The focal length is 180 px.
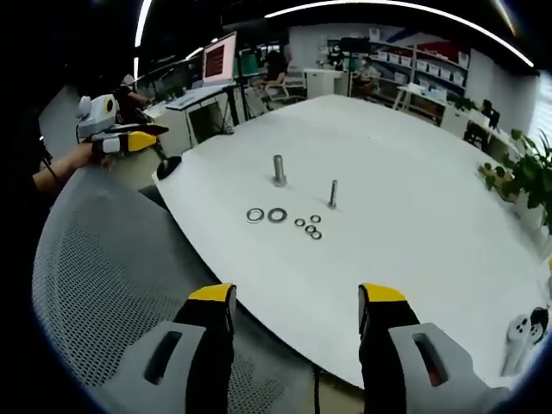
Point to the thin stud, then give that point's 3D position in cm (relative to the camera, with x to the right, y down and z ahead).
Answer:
[333,193], at (8.1, -2.2, 32.2)

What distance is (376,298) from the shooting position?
3.21 inches

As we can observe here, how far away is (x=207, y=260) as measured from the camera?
0.277 meters

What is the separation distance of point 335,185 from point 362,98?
4362 mm

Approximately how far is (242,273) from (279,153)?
0.349 meters

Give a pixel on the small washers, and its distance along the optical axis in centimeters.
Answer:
(309,228), 31.3 centimeters

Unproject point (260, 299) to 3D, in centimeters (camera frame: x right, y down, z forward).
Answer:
(-4.0, 13.1, 23.0)

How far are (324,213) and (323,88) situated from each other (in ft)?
11.764

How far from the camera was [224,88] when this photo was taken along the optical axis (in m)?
0.594

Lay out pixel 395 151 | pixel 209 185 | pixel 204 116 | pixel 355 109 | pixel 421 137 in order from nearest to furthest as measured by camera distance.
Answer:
1. pixel 209 185
2. pixel 395 151
3. pixel 421 137
4. pixel 355 109
5. pixel 204 116

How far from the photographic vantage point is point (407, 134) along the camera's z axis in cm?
60.1

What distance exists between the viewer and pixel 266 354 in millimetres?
175

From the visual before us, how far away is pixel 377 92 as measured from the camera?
377.3 centimetres

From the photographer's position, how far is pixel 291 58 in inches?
144.32

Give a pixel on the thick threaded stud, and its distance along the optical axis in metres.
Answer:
(279, 170), 0.372 metres

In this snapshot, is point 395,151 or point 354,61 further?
point 354,61

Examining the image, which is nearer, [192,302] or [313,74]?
[192,302]

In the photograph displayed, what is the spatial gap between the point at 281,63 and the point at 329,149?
2382 mm

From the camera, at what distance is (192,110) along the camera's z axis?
5.685 feet

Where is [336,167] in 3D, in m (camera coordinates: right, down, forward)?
(0.119, -0.094, 0.432)
